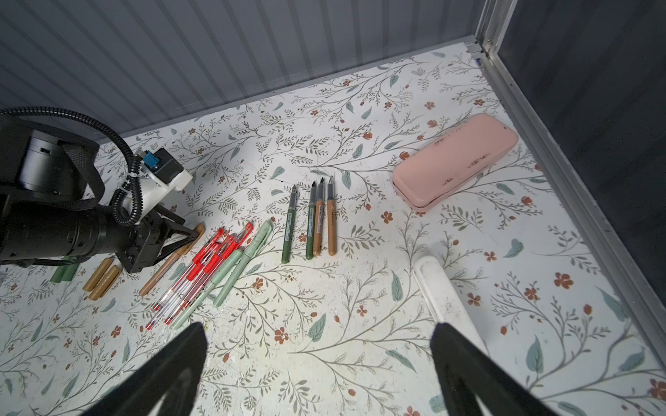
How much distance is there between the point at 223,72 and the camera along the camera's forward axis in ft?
1.706

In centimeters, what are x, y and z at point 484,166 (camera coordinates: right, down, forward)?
(21.5, -4.7, 30.9)

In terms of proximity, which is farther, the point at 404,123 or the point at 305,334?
the point at 404,123

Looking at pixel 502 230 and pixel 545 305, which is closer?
pixel 545 305

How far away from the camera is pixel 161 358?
69 mm

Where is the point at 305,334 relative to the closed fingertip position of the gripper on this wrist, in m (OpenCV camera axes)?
(-0.023, 0.105, 0.204)

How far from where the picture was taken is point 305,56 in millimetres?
503

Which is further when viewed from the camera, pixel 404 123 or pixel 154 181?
pixel 404 123

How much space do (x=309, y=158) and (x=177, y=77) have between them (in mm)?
371

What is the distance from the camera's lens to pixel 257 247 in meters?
0.366

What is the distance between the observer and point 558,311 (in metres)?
0.245

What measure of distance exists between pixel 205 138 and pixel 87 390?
438mm

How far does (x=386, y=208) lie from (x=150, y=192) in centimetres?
31.9

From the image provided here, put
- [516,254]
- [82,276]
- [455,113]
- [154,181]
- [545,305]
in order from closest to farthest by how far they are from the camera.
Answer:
[545,305] < [516,254] < [154,181] < [455,113] < [82,276]

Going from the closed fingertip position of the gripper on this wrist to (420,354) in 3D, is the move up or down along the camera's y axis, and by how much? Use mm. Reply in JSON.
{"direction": "down", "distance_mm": 106}

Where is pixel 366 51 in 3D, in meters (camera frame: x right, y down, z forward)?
(0.095, -0.307, 0.500)

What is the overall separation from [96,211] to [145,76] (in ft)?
1.304

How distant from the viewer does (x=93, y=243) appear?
0.861 ft

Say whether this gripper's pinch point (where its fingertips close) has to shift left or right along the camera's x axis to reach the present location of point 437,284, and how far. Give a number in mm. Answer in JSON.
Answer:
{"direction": "right", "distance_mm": 123}

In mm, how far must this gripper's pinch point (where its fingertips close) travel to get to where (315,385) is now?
231

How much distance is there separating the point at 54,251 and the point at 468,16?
71.5 cm

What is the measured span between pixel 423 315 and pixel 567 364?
131 mm

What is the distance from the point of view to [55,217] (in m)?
0.232

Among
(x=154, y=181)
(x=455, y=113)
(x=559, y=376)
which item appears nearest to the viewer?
(x=559, y=376)

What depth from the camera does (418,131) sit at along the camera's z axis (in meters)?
0.390

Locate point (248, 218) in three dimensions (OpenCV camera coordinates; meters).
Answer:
(-0.127, 0.023, 0.400)

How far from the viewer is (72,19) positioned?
1.400ft
